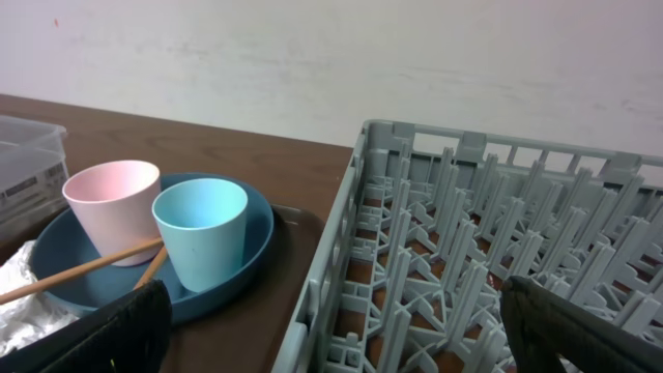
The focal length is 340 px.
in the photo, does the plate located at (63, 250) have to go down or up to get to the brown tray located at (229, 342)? Down.
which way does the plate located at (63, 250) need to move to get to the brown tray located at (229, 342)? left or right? Right.
